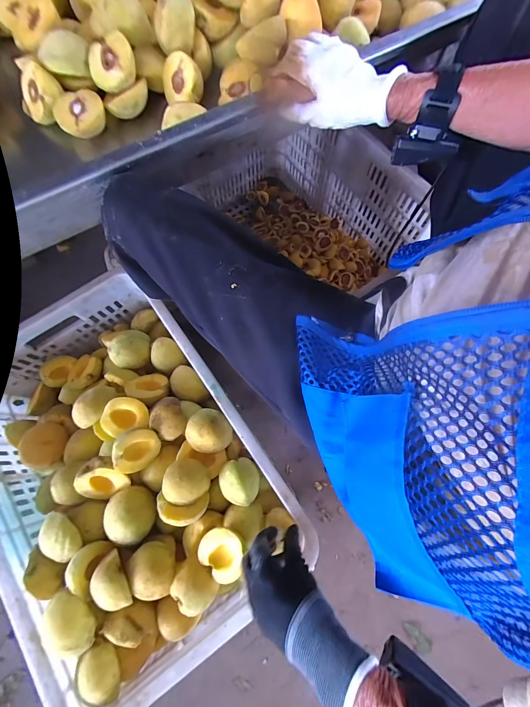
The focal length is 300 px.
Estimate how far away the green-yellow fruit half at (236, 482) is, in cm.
41.3
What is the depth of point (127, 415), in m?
0.43
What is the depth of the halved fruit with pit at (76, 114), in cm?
40.2
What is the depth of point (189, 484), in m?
0.39
